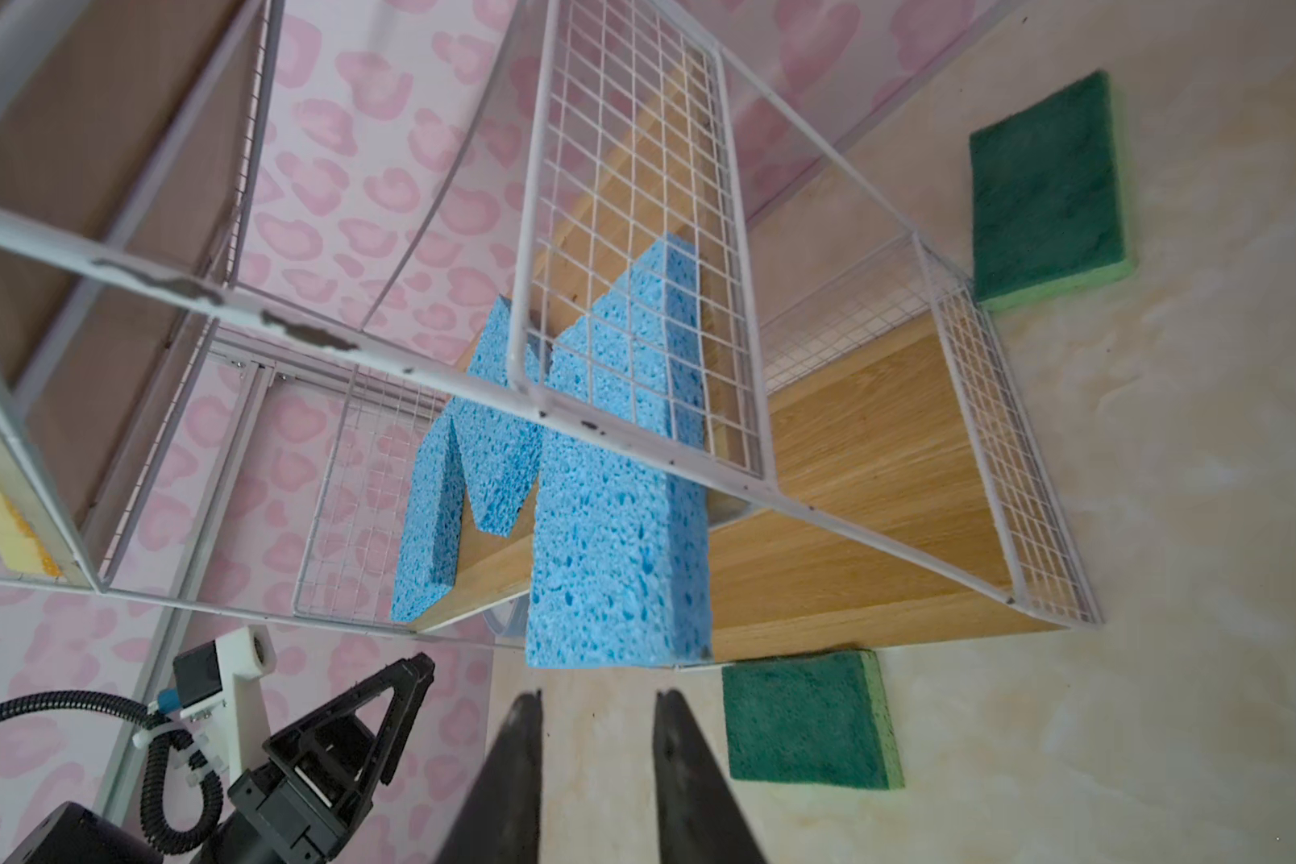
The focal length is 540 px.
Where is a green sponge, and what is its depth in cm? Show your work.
Position in the image: (811, 731)
Endpoints: (726, 731), (890, 718)
Size in the image = sqrt((890 - 726)**2 + (731 - 718)**2) = 165 px
Real size ~ 11.6 cm
Distance from the camera = focal length * real size / size in the image = 540 * 11.6 / 165 = 38.0 cm
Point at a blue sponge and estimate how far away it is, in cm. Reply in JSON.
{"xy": [429, 537], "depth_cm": 34.3}
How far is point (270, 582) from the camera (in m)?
0.733
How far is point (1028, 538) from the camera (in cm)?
26.5
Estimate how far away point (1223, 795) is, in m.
0.221
